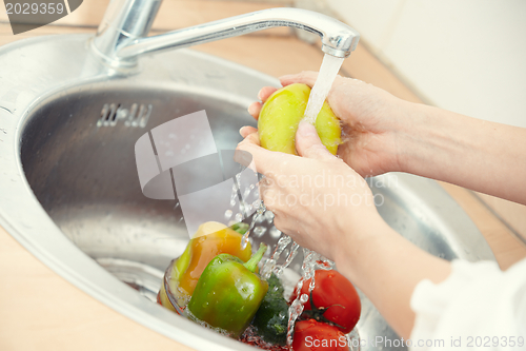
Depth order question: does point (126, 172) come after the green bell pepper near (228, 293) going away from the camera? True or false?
True
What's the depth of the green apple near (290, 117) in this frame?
0.635 metres
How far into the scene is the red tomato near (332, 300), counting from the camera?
0.680 metres
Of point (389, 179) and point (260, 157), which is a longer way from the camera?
Point (389, 179)
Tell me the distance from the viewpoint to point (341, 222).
0.532 metres
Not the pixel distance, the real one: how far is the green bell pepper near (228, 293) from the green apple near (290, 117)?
0.176 metres
